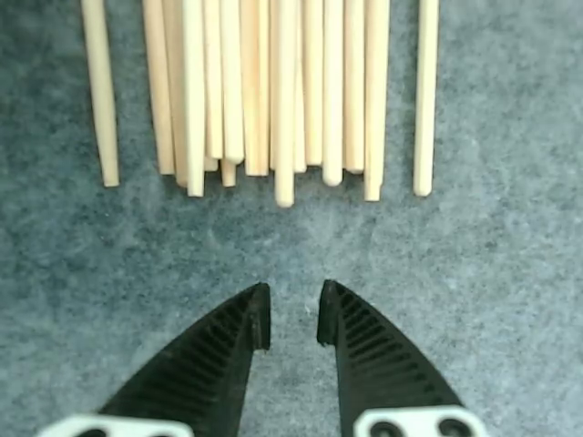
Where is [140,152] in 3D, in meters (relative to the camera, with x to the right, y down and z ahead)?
(-0.049, -0.020, 0.125)

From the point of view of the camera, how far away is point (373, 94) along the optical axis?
12.3 cm

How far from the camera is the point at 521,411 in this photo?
0.145m

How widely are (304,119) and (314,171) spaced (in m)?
0.018

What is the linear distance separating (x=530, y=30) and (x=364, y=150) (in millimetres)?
72

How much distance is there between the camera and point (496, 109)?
13.7cm

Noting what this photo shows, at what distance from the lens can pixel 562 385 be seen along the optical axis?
0.476ft

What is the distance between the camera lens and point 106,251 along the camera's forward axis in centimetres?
12.5

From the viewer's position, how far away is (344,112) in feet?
0.405

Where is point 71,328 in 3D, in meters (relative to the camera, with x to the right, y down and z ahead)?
(-0.070, 0.033, 0.125)

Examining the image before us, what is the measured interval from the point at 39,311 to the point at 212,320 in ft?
0.196

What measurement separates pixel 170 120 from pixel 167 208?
27 mm

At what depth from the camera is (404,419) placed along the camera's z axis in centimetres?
7.3

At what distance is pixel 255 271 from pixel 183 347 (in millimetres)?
40

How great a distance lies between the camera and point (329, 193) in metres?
0.133

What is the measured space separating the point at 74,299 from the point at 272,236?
63 mm

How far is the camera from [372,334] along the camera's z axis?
0.330 feet

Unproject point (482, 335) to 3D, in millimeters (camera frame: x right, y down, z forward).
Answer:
(62, 40, 141)
